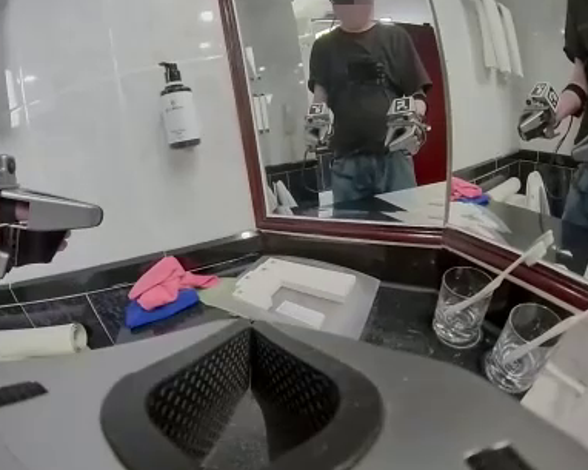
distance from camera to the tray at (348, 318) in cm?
36.4cm.

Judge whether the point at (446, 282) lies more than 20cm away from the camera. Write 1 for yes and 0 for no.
1

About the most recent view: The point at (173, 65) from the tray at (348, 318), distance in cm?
53.2cm.

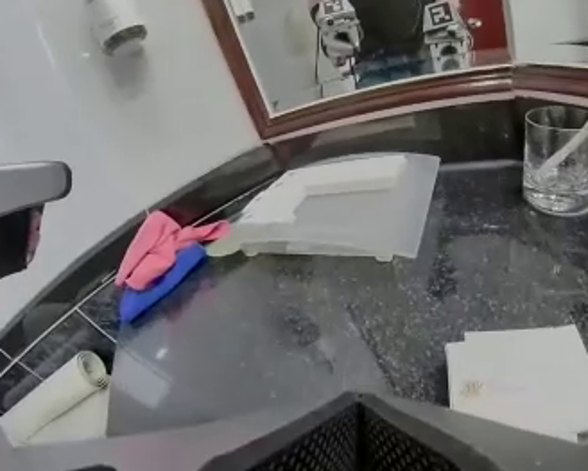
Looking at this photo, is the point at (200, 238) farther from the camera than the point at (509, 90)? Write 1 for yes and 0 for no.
1

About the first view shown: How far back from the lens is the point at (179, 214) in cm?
47.4cm.

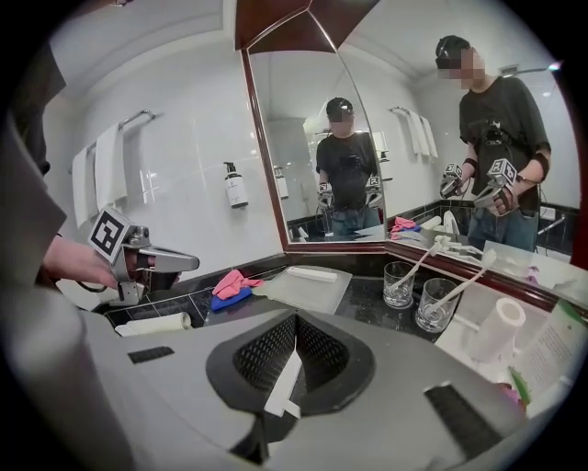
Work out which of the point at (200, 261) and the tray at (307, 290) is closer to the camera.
The tray at (307, 290).

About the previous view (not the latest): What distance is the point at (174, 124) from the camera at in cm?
41.7cm.

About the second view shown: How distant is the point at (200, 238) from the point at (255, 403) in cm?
30.7cm.

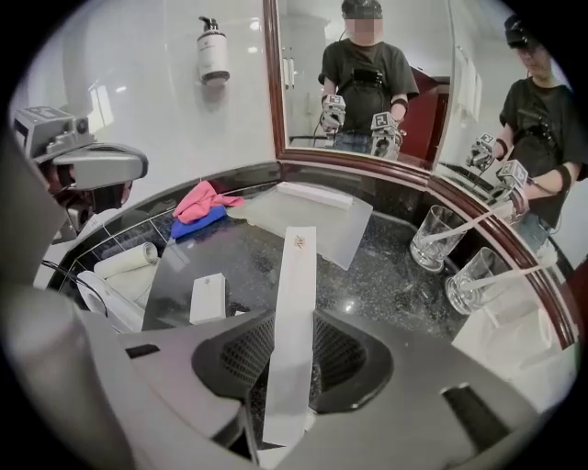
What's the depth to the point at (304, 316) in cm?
10.4cm.

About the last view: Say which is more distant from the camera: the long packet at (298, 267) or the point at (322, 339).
The long packet at (298, 267).

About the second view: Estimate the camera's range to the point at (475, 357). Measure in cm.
12.4cm.

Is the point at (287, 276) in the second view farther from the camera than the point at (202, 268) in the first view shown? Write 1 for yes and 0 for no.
0

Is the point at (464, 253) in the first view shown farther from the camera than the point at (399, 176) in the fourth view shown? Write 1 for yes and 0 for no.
1

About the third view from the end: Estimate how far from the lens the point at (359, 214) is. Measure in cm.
28.0cm.

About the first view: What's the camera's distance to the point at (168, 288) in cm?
44.8cm.

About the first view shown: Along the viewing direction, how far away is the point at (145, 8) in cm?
27.7cm.

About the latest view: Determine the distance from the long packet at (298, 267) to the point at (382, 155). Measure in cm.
29.7cm.

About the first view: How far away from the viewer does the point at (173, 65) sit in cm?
31.4cm.

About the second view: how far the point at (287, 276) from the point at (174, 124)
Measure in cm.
30.9cm.

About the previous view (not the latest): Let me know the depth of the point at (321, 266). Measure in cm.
52.2cm.

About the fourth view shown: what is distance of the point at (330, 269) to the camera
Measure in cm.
22.2cm.

